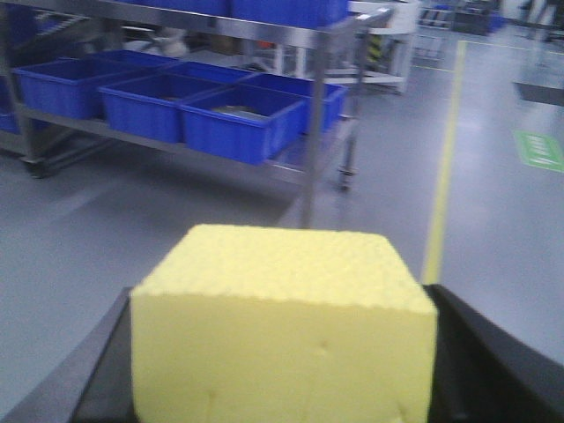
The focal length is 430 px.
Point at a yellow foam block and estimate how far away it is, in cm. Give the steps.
Position in the image: (283, 326)
Edge pixels: (132, 323), (436, 323)
Apparent size = 436 − 132 = 304 px
Real size ≈ 5.4 cm
Distance = focal length × real size ÷ apparent size = 430 × 5.4 ÷ 304 = 7.6 cm
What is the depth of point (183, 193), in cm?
223.5
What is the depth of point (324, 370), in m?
0.079
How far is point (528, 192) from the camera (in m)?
2.444
